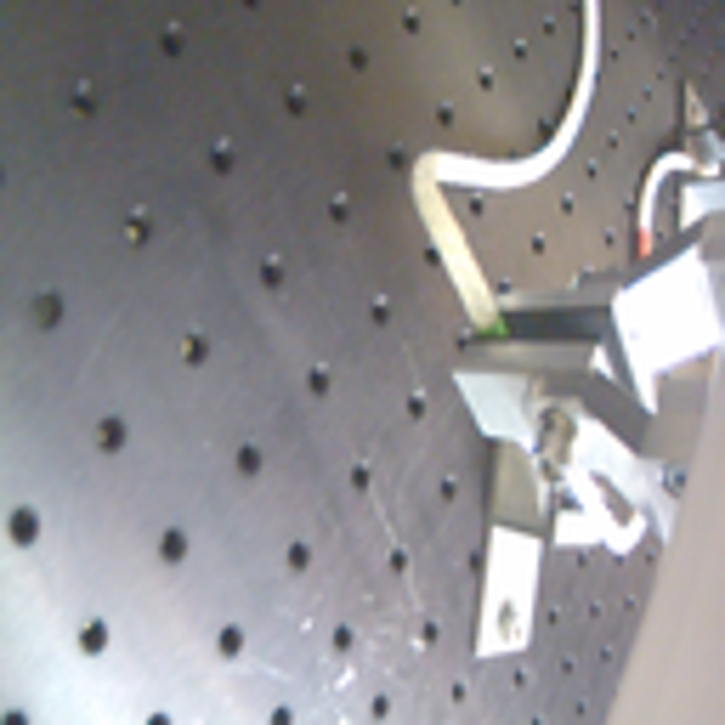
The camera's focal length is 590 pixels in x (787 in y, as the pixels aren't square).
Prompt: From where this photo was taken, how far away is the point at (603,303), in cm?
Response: 12.0 cm from the camera.

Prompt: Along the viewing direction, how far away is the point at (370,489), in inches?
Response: Close to 6.4 in.

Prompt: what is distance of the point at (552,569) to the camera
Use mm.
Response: That's 215 mm.

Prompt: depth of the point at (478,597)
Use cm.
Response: The camera is 18.8 cm from the point at (478,597).

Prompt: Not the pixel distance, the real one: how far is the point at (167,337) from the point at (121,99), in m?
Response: My estimate is 0.041 m.

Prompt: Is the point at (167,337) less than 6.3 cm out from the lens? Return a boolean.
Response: False

